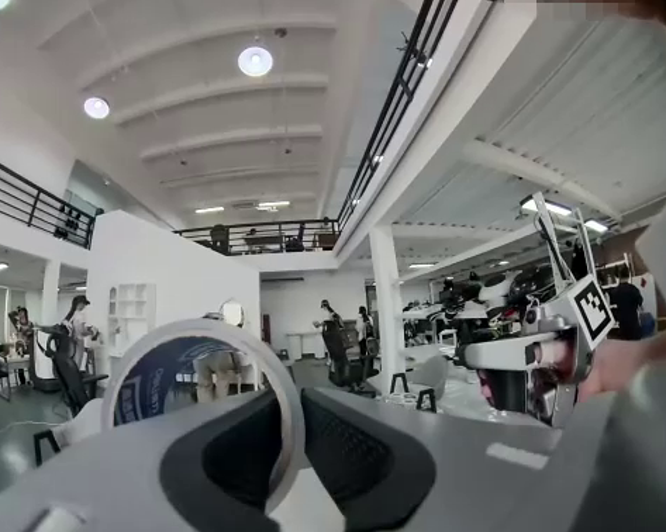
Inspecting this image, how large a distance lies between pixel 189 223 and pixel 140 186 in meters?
3.08

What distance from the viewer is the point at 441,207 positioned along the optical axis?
10.574ft

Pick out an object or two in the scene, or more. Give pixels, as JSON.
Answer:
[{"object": "tape", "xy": [199, 387]}]

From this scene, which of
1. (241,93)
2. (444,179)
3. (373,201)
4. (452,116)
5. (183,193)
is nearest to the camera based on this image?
(452,116)

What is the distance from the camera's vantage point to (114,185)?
12.956 ft

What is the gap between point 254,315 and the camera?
11.267 feet

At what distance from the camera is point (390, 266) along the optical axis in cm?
297.2

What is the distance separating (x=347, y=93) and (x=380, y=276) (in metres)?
3.92

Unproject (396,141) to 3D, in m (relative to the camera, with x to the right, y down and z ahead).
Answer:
(0.655, -1.230, 1.989)

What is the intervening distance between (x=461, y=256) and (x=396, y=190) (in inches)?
43.67

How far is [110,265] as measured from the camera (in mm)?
2926

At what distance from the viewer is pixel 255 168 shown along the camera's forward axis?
6866 millimetres

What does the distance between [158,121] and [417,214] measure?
6.74 meters

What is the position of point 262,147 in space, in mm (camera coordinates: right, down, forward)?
(-2104, -3848, 6112)

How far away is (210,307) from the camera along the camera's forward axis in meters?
3.28

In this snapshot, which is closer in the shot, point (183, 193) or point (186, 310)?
point (186, 310)

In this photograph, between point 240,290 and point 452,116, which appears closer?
point 452,116

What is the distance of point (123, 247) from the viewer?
310.4 centimetres
